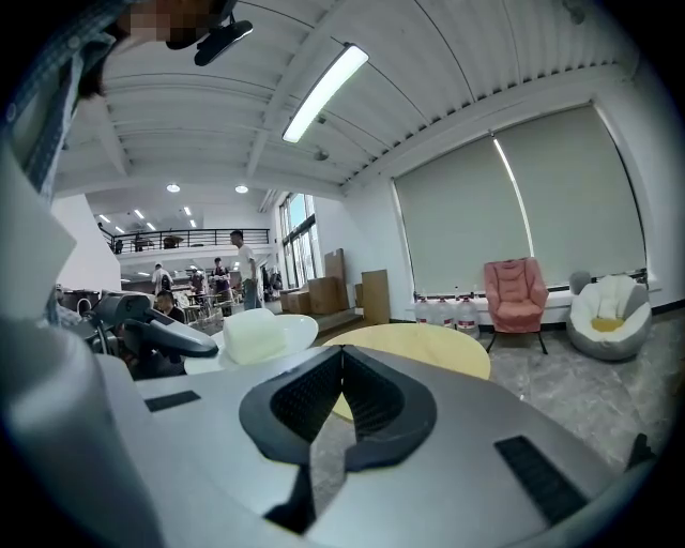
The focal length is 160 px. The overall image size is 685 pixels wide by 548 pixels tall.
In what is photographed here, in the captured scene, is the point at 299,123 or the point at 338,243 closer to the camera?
the point at 299,123

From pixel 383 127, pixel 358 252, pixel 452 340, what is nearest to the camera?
pixel 452 340

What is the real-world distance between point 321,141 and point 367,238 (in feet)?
5.702

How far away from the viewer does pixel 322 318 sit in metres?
2.697

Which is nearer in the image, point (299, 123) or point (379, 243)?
point (299, 123)

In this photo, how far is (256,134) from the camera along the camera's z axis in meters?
1.478

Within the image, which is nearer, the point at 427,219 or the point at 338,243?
the point at 427,219

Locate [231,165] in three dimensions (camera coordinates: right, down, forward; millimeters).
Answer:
(-1649, -1540, 1882)

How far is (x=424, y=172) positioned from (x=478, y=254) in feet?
4.684

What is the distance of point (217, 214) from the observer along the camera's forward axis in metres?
5.158

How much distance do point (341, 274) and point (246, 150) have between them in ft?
8.496

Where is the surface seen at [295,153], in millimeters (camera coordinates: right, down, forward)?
(-695, -1710, 2054)

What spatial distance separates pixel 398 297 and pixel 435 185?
5.841ft

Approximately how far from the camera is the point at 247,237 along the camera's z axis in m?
5.568

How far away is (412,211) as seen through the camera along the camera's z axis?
2.363m

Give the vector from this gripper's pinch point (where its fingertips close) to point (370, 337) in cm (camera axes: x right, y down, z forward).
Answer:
(12.0, 22.6, 51.8)

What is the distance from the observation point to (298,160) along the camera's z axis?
2210mm

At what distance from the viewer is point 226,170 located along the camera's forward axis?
6.029 feet

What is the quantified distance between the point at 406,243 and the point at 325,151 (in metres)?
1.762

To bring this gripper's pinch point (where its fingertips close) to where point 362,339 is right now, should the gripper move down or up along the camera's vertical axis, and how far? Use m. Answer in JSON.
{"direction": "down", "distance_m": 0.229}

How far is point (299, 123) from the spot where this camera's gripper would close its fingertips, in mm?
1850

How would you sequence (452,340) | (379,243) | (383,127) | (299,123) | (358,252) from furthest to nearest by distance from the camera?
1. (358,252)
2. (379,243)
3. (383,127)
4. (299,123)
5. (452,340)

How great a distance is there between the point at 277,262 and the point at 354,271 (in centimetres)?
364.0

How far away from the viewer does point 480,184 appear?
1.539 meters

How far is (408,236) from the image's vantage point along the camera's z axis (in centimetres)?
246.7

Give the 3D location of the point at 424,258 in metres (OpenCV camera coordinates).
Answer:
(1.219, -0.160, 2.280)

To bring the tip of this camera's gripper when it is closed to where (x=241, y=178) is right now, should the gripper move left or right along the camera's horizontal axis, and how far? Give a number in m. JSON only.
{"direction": "left", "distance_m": 1.492}
